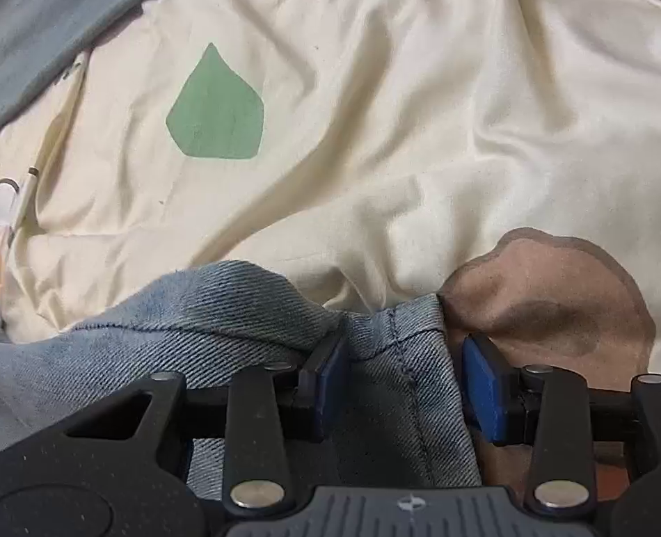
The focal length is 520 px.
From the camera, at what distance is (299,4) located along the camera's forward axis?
245mm

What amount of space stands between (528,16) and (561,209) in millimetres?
85

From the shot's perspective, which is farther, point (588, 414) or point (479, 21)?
point (479, 21)

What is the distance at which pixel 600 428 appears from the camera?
0.082 metres

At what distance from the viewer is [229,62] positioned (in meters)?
0.253

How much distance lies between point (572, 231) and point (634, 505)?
0.107m

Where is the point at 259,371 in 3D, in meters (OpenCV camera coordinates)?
(-0.014, 0.020, 0.101)

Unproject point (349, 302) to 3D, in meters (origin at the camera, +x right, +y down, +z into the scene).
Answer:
(0.006, 0.011, 0.175)

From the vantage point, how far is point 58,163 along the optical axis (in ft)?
1.035

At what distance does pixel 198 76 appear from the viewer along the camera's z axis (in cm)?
26.4

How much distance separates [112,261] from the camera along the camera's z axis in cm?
24.5

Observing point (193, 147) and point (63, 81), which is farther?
point (63, 81)

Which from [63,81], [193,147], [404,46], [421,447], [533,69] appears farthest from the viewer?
[63,81]

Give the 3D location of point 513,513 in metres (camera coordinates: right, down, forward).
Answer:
(0.021, 0.031, 0.056)

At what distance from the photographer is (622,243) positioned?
13.5 cm

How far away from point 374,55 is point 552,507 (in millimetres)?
197

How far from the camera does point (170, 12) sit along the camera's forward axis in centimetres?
29.8

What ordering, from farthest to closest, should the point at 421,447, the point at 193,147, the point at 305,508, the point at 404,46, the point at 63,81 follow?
1. the point at 63,81
2. the point at 193,147
3. the point at 404,46
4. the point at 421,447
5. the point at 305,508

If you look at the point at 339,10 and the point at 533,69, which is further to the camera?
the point at 339,10

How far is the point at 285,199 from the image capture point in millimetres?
206

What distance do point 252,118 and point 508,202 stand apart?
0.131 meters

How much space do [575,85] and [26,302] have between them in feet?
0.997

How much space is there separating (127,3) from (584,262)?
345mm
